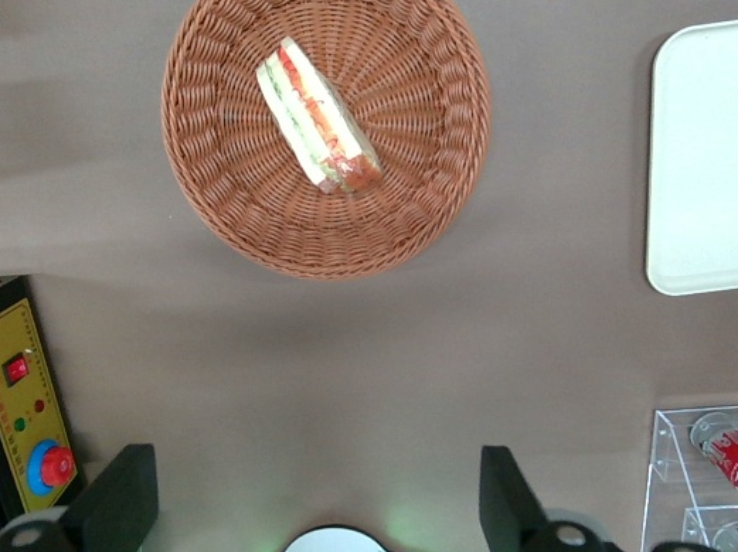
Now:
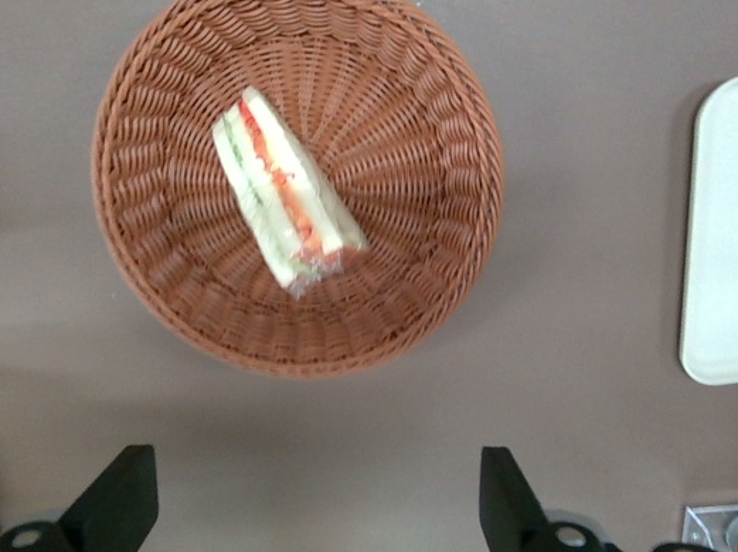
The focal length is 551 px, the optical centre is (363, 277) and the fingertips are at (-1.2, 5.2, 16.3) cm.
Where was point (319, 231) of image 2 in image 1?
[343, 142]
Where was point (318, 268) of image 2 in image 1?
[342, 176]
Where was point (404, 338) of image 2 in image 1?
[410, 245]
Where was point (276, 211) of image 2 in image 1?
[309, 129]
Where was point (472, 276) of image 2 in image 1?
[466, 192]
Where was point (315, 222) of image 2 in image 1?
[340, 136]
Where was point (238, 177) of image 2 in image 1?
[278, 106]
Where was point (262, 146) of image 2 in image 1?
[297, 81]
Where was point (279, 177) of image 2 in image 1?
[311, 104]
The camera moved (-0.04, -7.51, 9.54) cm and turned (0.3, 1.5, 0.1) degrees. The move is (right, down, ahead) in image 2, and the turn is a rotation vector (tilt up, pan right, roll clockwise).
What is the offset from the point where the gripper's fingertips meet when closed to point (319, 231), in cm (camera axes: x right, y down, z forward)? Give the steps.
In image 1: (343, 142)
Lens distortion: small
Without the rotation = (343, 142) rotated by (-0.3, -1.5, -0.1) degrees = (328, 145)
Shift in y = 145 - 231 = -86 px
Pixels from centre = 145 - 277 = -132 px
Depth = (focal length * move down - pixels from centre * move ahead) / shift = (551 * (-7.51) - (-132) * 9.54) / (-86) = (-4138.01 - (-1259.28)) / (-86) = -2878.73 / (-86) = 33.5 cm
Right of the camera = (x - centre x) * depth / focal length = (319 - 363) * 33.5 / 551 = -2.7 cm
Down from the camera = (y - centre y) * depth / focal length = (231 - 277) * 33.5 / 551 = -2.8 cm
Offset = (right, down, depth) - fingertips = (-2.7, -2.8, 33.5) - (-1.2, 5.2, 16.3) = (-1.5, -8.0, 17.2) cm
Between the fingers? no
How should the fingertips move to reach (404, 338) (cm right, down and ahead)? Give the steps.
In image 1: (410, 245)
Lens distortion: small
Without the rotation = (410, 245) rotated by (-0.3, -1.5, -0.1) degrees = (395, 248)
Shift in y = 248 - 338 = -90 px
Pixels from centre = 248 - 277 = -29 px
Depth = (focal length * move down - pixels from centre * move ahead) / shift = (551 * (-7.51) - (-29) * 9.54) / (-90) = (-4138.01 - (-276.66)) / (-90) = -3861.35 / (-90) = 42.9 cm
Right of the camera = (x - centre x) * depth / focal length = (404 - 363) * 42.9 / 551 = 3.2 cm
Down from the camera = (y - centre y) * depth / focal length = (338 - 277) * 42.9 / 551 = 4.7 cm
Offset = (right, down, depth) - fingertips = (3.2, 4.7, 42.9) - (-1.2, 5.2, 16.3) = (4.4, -0.5, 26.6) cm
Between the fingers? no
